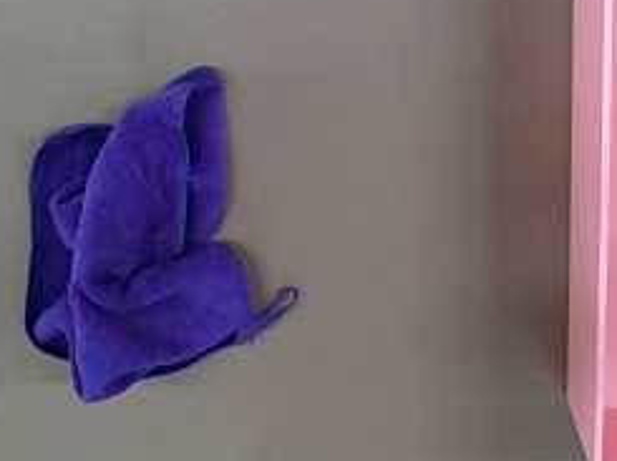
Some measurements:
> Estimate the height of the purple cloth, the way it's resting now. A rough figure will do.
9 cm.
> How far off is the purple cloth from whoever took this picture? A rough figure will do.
54 cm.
